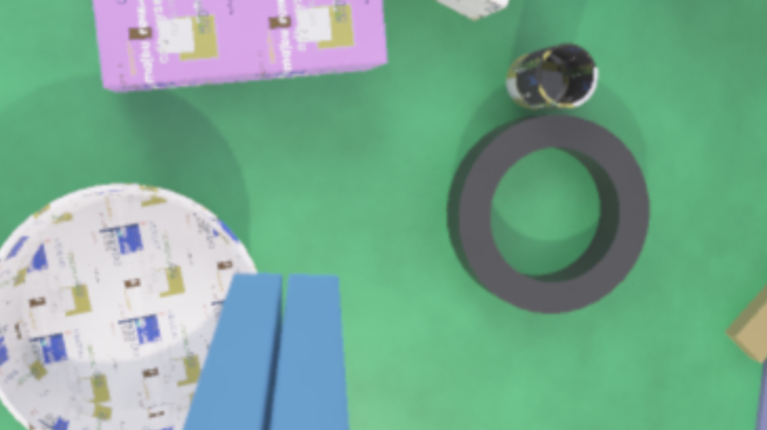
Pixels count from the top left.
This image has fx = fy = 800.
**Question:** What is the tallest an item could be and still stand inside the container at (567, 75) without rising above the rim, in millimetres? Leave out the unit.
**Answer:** 37

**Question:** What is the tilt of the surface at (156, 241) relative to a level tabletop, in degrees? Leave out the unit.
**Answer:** 0

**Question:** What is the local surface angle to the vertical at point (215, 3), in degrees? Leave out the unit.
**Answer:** 90

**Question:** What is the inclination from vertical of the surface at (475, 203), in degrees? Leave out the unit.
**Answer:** 90

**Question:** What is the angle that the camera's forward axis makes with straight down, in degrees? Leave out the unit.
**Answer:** 14

